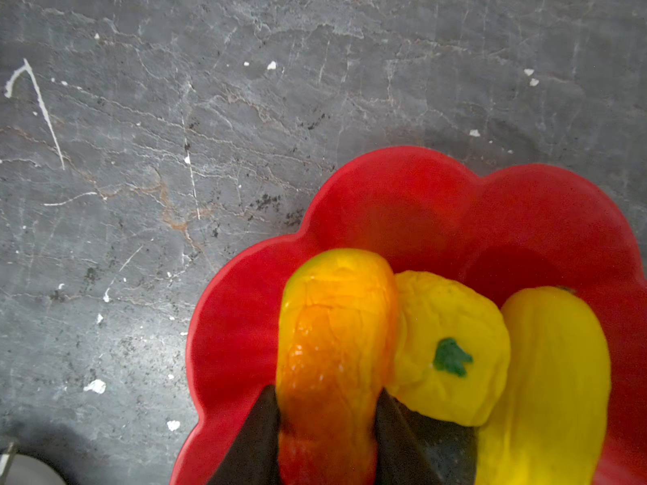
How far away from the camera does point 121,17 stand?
0.174 m

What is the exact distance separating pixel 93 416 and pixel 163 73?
0.668ft

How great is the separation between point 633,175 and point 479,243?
0.126 metres

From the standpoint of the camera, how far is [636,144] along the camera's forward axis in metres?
0.174

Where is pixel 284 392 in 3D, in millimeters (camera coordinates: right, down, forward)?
(-11, 39, 76)

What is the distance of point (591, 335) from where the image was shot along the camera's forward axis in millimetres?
121

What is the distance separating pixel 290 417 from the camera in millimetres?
73

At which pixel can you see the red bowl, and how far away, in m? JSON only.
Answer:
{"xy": [414, 197], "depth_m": 0.137}

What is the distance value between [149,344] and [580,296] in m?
0.248

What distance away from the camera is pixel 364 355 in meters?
0.075

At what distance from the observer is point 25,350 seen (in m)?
0.172

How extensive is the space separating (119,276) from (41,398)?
83mm

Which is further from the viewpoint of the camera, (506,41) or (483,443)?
(506,41)

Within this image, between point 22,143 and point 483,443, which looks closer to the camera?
point 483,443

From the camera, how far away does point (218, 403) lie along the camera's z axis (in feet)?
0.424

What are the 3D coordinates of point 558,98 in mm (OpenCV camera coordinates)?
(156, -90, 175)

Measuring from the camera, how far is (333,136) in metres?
0.174

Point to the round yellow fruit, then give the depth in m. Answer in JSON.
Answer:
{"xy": [448, 348], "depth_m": 0.111}

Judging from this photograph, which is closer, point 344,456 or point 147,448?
point 344,456
